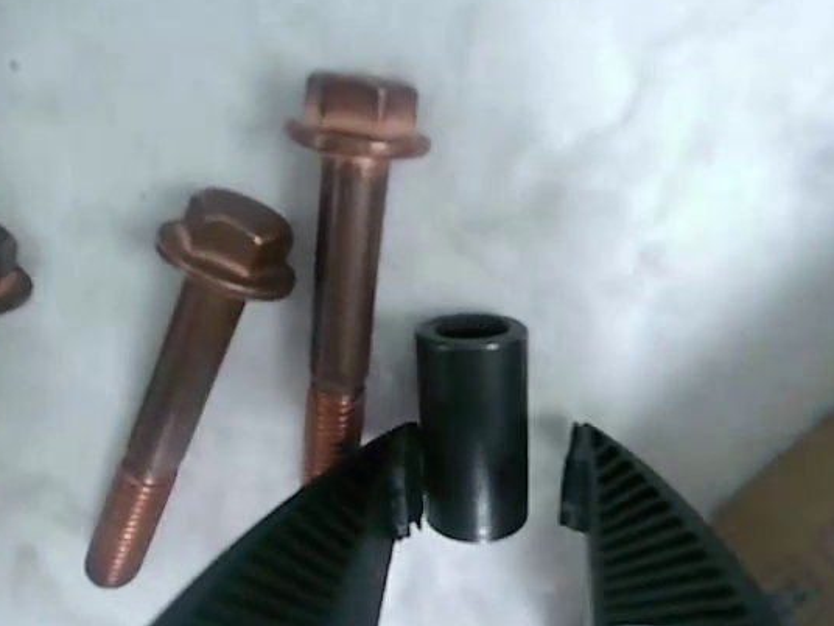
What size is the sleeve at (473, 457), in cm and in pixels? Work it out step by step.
True size ≈ 3.9 cm
Edge pixels: (470, 313), (475, 540)
Size in pixels = √((475 − 470)² + (540 − 313)²) = 227 px
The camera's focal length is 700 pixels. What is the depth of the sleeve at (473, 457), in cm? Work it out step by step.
Depth = focal length × true size ÷ size in pixels = 700 × 3.9 ÷ 227 = 12.0 cm
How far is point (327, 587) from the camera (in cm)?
9.2
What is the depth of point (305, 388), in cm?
12.4
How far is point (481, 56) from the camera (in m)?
0.11
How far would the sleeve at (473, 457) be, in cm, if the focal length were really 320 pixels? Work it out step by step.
Depth = focal length × true size ÷ size in pixels = 320 × 3.9 ÷ 227 = 5.5 cm
